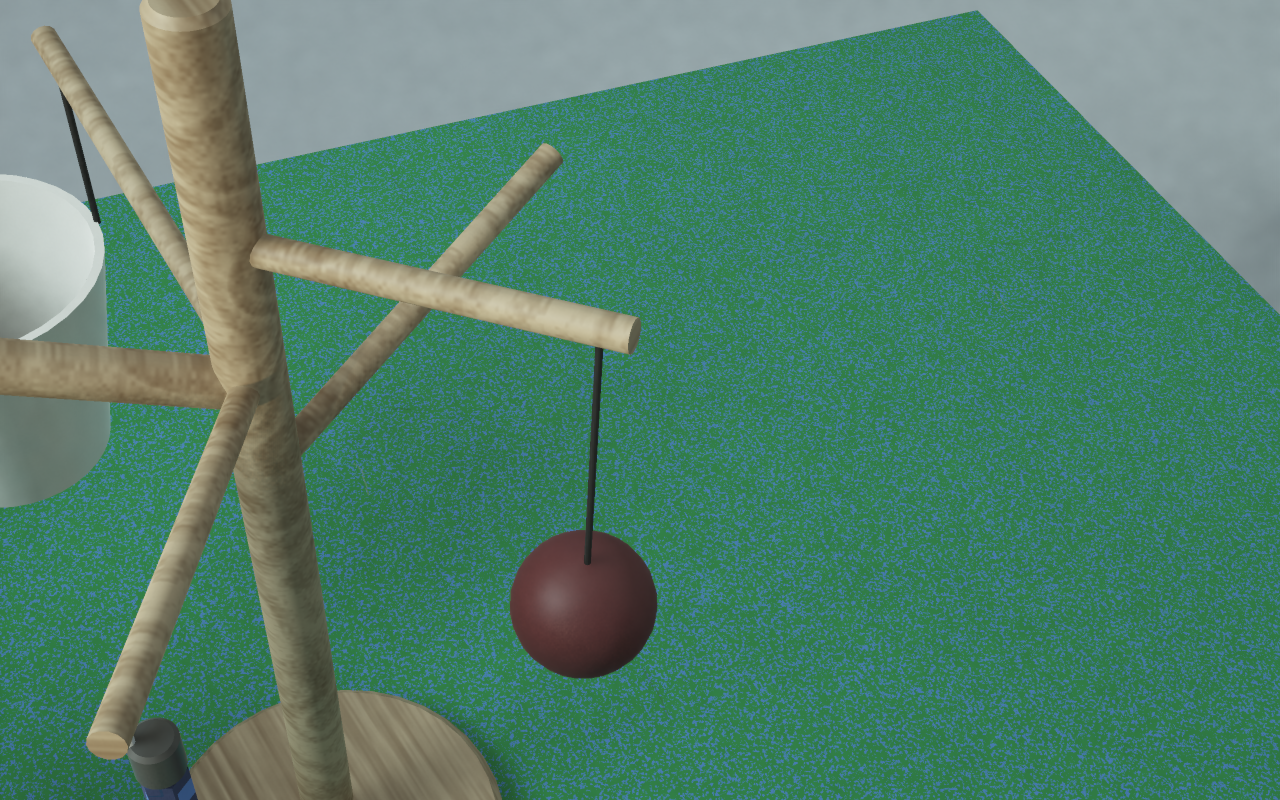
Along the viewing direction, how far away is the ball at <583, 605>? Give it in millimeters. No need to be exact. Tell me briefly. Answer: Depth: 404 mm.
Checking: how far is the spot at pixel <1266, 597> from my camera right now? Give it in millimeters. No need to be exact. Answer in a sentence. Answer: Its depth is about 702 mm.
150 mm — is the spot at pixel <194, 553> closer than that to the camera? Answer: No.
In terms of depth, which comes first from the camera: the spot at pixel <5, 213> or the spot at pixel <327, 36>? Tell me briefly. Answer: The spot at pixel <5, 213>, I think.
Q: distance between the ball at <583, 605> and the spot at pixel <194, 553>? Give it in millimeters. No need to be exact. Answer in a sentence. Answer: They're about 104 mm apart.
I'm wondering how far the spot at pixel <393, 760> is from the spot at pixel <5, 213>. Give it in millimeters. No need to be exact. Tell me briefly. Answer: Looks like 247 mm.
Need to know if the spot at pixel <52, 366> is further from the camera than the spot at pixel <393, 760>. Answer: No.
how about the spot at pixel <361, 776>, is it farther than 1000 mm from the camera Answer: No.
